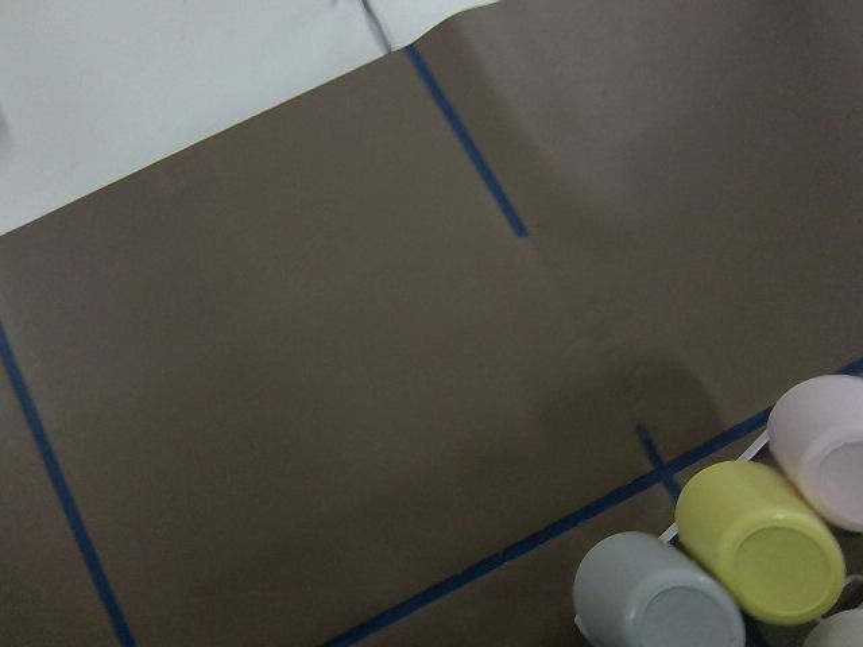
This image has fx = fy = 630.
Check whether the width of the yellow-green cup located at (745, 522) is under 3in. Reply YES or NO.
YES

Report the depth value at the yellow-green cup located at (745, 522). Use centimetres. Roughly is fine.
approx. 31cm

